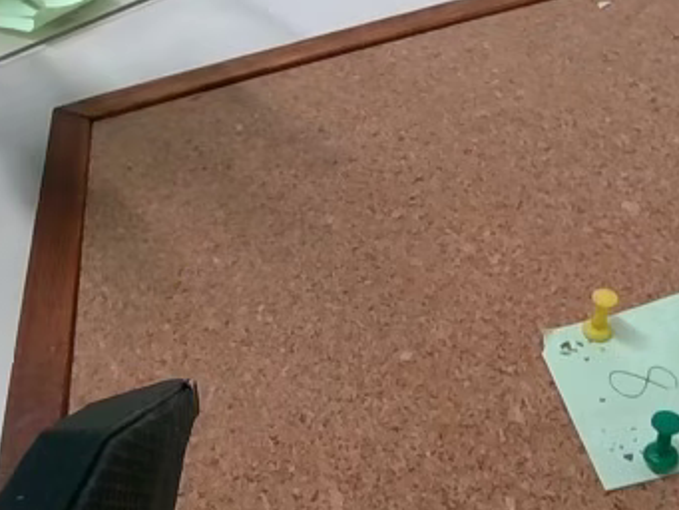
| nearer the camera, point column 341, row 224 or point column 271, row 118 | Point column 341, row 224 |
| farther object (point column 180, row 60 | point column 622, row 70) | Point column 180, row 60 |
| point column 323, row 445 distance from lens | 19.3 cm |
| point column 672, row 44 observed depth | 29.8 cm |
| point column 156, row 401 camera distance | 9.2 cm |
| measured distance point column 271, row 118 to point column 156, row 401 | 23.3 cm |
